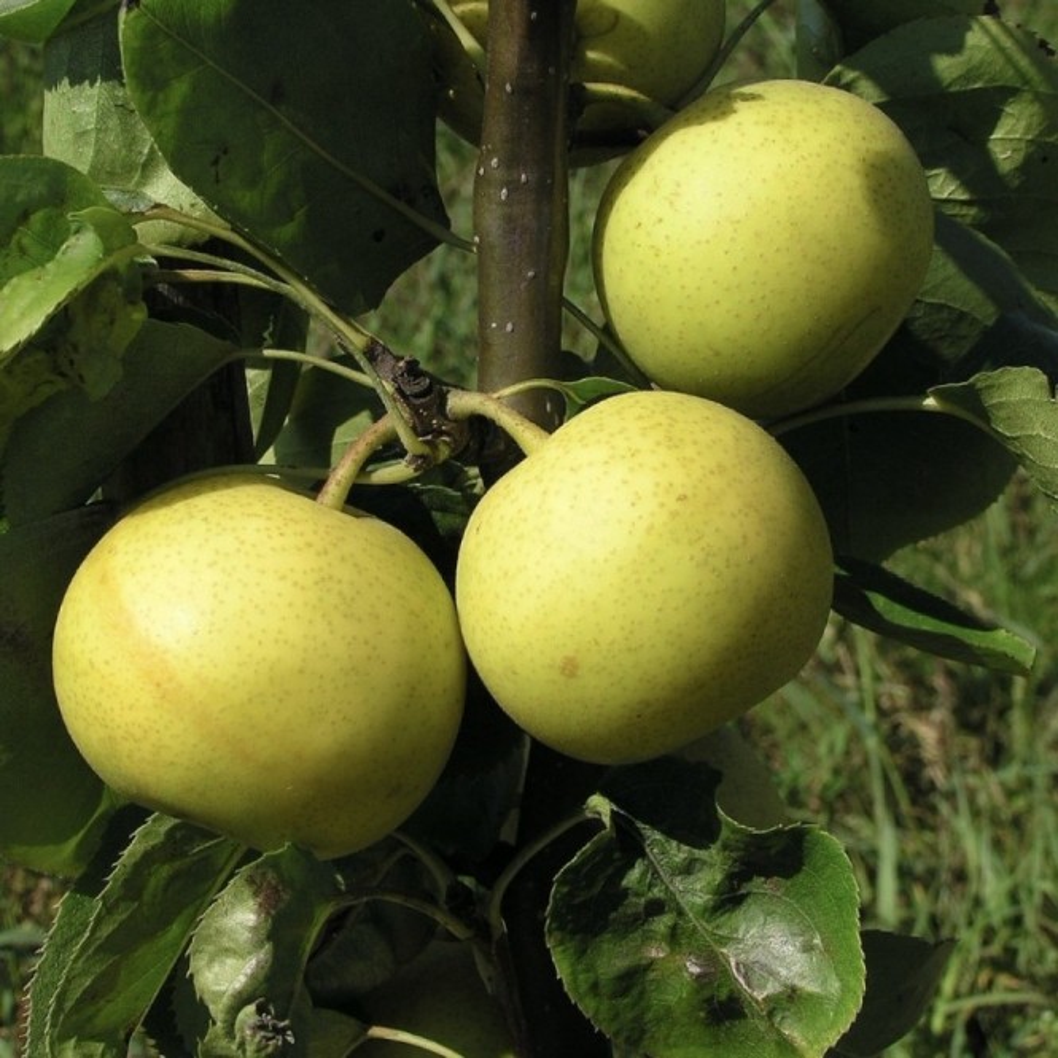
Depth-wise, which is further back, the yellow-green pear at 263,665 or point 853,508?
point 853,508
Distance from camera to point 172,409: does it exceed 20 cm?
yes
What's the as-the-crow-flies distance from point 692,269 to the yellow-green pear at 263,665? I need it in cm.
10.5
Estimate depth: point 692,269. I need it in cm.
46.2
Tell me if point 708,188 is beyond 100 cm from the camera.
no
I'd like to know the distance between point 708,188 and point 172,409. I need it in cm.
10.8
